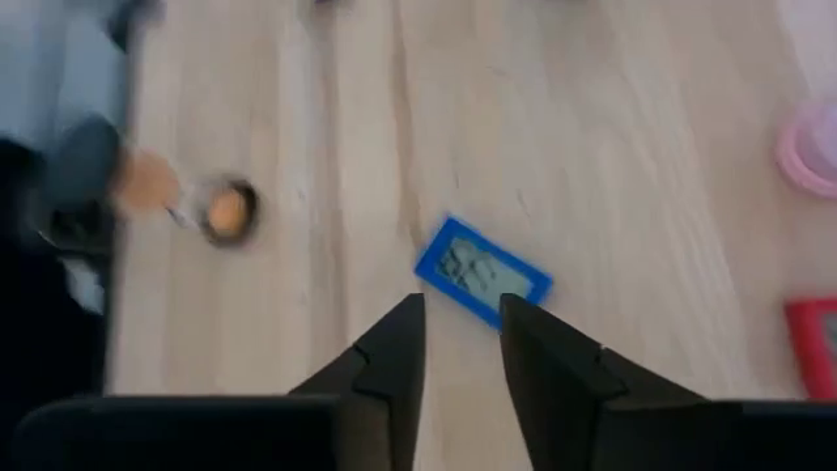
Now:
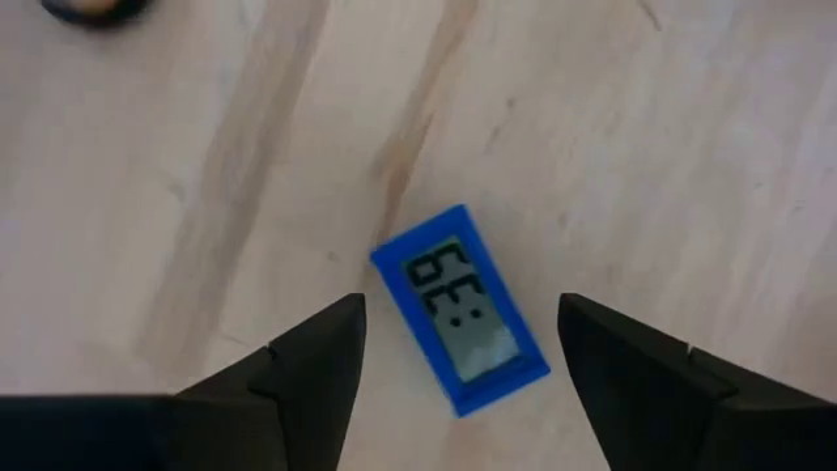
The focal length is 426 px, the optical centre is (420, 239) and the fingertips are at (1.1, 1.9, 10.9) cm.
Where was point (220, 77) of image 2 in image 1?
[301, 232]
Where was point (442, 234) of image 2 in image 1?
[448, 240]
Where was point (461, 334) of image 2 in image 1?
[490, 292]
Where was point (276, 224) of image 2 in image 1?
[359, 288]
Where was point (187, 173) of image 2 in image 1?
[303, 286]
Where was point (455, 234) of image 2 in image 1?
[456, 236]
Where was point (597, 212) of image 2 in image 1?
[536, 182]
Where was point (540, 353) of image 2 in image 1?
[538, 271]
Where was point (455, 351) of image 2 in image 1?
[490, 302]
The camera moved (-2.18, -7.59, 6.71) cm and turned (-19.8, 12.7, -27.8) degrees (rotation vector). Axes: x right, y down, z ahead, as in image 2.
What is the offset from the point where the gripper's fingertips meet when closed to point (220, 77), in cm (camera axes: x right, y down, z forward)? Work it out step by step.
Match in image 1: (301, 232)
Lens distortion: small
With the camera's turn undone = (301, 232) rotated by (19.8, -12.7, 27.8) degrees = (237, -19)
Shift in y = -19 - 77 = -96 px
Pixels from centre = -19 - 239 = -258 px
Depth = (focal length * move down - pixels from centre * move ahead) / shift = (426 * (-7.59) - (-258) * 6.71) / (-96) = (-3233.34 - (-1731.18)) / (-96) = -1502.16 / (-96) = 15.6 cm
Right of the camera = (x - centre x) * depth / focal length = (220 - 420) * 15.6 / 426 = -7.3 cm
Down from the camera = (y - centre y) * depth / focal length = (77 - 239) * 15.6 / 426 = -5.9 cm
Offset = (right, down, depth) - fingertips = (-7.3, -5.9, 15.6) - (1.1, 1.9, 10.9) = (-8.4, -7.8, 4.7) cm
Would closing now pinch that exact spot? no
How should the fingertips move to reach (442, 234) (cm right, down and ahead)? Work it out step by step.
Match in image 1: (448, 240)
Lens distortion: small
With the camera's turn undone = (448, 240) rotated by (19.8, -12.7, 27.8) degrees = (388, 82)
Shift in y = 82 - 234 = -152 px
Pixels from centre = 82 - 239 = -157 px
Depth = (focal length * move down - pixels from centre * move ahead) / shift = (426 * (-7.59) - (-157) * 6.71) / (-152) = (-3233.34 - (-1053.47)) / (-152) = -2179.87 / (-152) = 14.3 cm
Right of the camera = (x - centre x) * depth / focal length = (442 - 420) * 14.3 / 426 = 0.7 cm
Down from the camera = (y - centre y) * depth / focal length = (234 - 239) * 14.3 / 426 = -0.2 cm
Offset = (right, down, depth) - fingertips = (0.7, -0.2, 14.3) - (1.1, 1.9, 10.9) = (-0.4, -2.1, 3.4) cm
Would closing now pinch that exact spot? no
